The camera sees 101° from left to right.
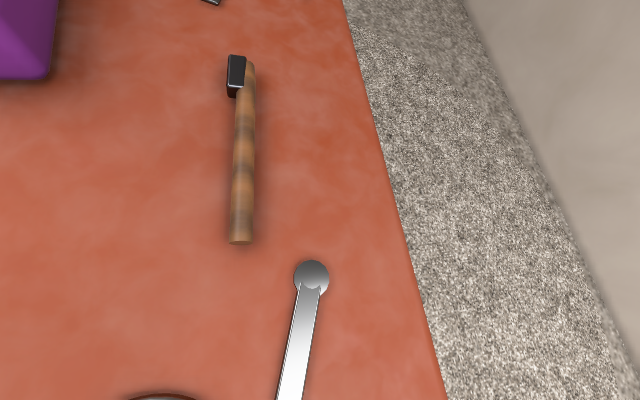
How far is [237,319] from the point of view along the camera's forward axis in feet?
0.772

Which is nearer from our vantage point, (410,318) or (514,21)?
(410,318)

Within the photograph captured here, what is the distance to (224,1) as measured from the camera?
14.44 inches

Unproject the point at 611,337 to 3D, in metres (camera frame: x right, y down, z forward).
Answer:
(1.382, 0.652, 1.245)

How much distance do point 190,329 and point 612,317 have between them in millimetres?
1922

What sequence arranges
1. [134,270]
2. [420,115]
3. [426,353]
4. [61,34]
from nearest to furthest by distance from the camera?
[134,270] → [426,353] → [61,34] → [420,115]

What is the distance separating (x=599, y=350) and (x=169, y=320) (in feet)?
5.955

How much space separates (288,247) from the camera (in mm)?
269

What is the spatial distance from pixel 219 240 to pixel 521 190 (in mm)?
1693

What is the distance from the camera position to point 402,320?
270 millimetres

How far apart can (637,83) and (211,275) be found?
6.024ft

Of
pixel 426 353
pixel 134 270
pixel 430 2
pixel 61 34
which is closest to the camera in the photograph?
pixel 134 270

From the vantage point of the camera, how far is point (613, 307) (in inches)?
50.20

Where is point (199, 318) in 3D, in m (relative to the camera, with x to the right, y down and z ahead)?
(-0.105, 0.103, 0.229)

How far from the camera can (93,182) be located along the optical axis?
246 millimetres

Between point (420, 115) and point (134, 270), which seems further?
point (420, 115)

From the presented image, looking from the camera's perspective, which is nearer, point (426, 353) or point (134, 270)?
point (134, 270)

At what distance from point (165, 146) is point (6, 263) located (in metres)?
0.154

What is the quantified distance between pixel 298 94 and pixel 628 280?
1777 millimetres

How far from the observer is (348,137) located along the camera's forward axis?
336 mm

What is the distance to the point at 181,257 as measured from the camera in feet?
0.794

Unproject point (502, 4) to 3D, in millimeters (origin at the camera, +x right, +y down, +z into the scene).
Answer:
(1177, -1261, 1694)

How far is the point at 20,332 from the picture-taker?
0.198 meters
